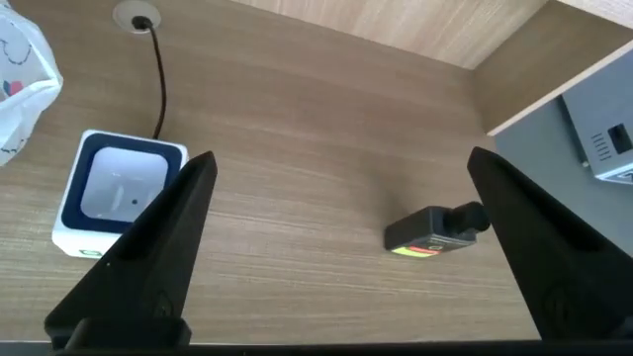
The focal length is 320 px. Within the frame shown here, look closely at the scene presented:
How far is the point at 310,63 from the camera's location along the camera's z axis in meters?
0.528

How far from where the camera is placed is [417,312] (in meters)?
0.404

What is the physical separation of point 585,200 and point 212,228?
1919 mm

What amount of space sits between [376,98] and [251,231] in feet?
1.012

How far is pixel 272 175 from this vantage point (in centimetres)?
42.1

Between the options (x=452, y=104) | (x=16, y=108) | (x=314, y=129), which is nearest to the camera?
(x=16, y=108)

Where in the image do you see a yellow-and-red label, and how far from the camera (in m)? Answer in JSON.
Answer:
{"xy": [417, 251], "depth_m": 0.397}

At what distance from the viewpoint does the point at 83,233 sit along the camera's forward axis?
27.3 centimetres

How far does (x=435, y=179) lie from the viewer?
0.499 metres

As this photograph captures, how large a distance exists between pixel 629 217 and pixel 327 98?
1.997m

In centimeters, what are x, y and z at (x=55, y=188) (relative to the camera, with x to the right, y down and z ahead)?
(-27.1, 1.3, 33.3)

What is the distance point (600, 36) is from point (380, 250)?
15.38 inches

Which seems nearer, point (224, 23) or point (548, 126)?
point (224, 23)

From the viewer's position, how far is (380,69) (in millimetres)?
574

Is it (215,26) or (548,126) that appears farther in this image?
(548,126)

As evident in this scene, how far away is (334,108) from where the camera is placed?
1.650 ft

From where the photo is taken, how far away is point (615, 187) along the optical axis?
1.719 meters

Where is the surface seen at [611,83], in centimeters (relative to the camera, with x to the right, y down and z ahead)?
(146.4, -45.7, 158.8)
